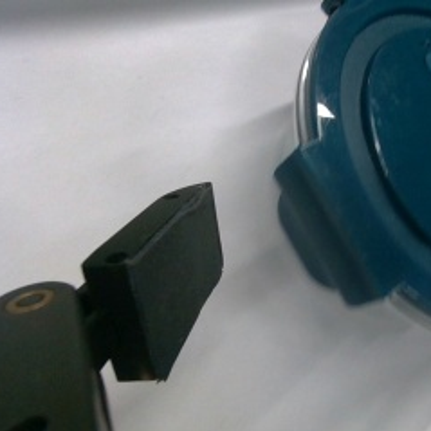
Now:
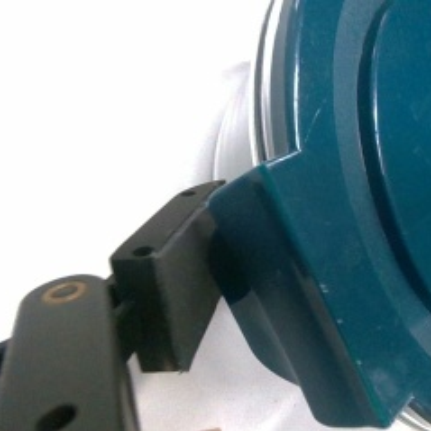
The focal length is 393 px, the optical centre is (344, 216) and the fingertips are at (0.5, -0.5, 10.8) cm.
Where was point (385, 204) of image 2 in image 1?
[381, 171]
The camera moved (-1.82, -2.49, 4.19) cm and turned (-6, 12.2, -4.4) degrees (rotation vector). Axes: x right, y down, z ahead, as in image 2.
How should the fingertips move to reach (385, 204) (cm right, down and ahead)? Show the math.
Match in image 1: (381, 171)
Lens distortion: small
Corrected for the turn = (381, 171) rotated by (6, -12.2, 4.4) degrees = (302, 128)
Disparity in x = 302 − 385 = -83 px
Pixels from centre = 302 − 344 = -42 px
Depth = (focal length × move right − pixels from centre × move ahead) ÷ disparity = (393 × (-1.82) − (-42) × 4.19) ÷ (-83) = (-715.26 − (-175.98)) ÷ (-83) = -539.28 ÷ (-83) = 6.5 cm
Right of the camera = (x − centre x) × depth ÷ focal length = (385 − 344) × 6.5 ÷ 393 = 0.7 cm
Down from the camera = (y − centre y) × depth ÷ focal length = (204 − 216) × 6.5 ÷ 393 = -0.2 cm
Offset = (right, down, depth) − fingertips = (0.7, -0.2, 6.5) − (0.5, -0.5, 10.8) = (0.2, 0.3, -4.3) cm
Between the fingers? maybe
